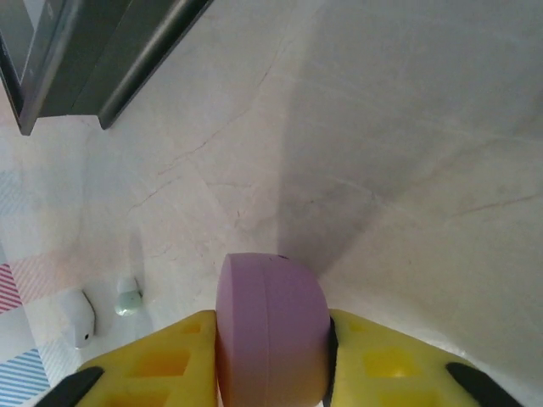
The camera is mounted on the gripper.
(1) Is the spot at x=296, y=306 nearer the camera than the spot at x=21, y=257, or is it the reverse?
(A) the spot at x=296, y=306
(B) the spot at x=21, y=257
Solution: A
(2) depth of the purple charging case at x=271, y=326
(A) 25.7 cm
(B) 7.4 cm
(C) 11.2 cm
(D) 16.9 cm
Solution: B
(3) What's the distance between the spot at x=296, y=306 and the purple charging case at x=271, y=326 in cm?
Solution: 0.8 cm
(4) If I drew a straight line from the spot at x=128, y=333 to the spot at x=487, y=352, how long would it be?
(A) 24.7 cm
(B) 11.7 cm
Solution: A
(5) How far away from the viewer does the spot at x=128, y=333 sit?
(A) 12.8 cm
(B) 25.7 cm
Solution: B
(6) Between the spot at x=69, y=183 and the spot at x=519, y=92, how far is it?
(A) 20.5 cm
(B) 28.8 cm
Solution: B
